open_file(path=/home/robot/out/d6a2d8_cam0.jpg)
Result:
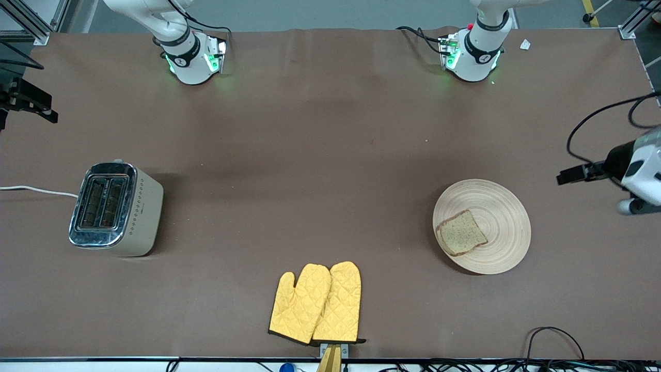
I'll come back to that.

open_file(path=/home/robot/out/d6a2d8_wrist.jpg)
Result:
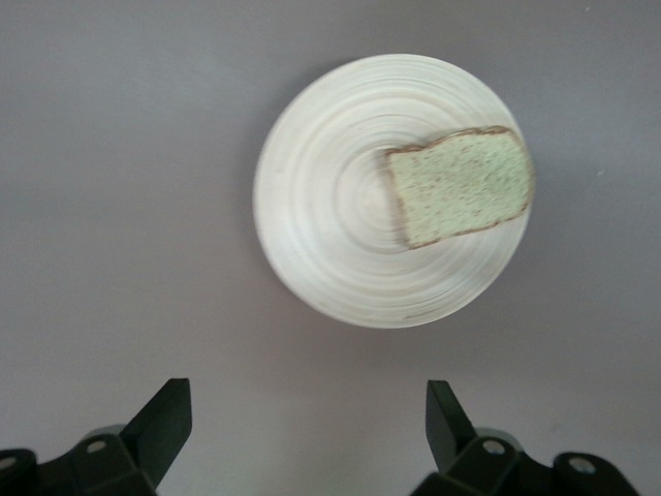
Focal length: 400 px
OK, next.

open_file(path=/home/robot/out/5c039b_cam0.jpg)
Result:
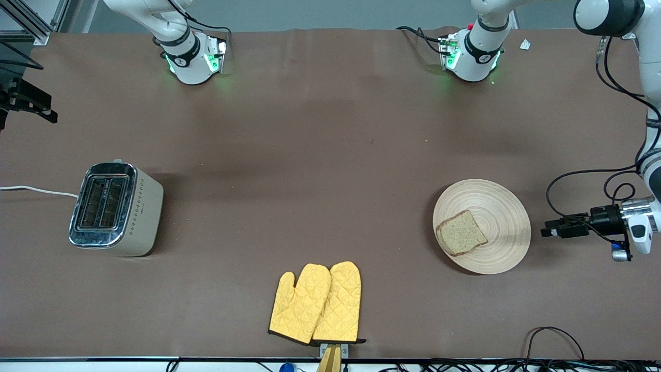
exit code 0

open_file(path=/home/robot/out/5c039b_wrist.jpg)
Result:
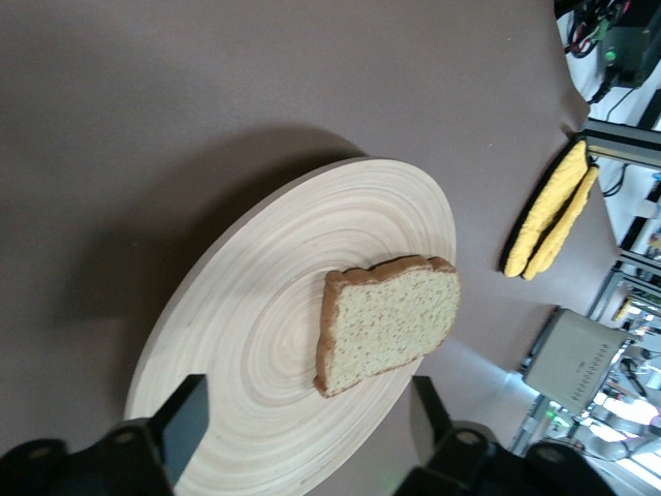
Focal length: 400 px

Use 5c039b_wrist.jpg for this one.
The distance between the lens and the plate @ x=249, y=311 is 26.0 cm.
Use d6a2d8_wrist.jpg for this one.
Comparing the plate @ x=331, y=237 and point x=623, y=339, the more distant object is point x=623, y=339.
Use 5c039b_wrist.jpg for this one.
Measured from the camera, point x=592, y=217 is 99.0 cm away.
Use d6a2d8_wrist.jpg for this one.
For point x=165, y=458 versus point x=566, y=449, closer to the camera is point x=165, y=458.
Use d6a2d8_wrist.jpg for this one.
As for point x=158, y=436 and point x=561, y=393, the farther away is point x=561, y=393.
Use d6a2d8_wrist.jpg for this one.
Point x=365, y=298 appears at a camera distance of 49.0 cm.
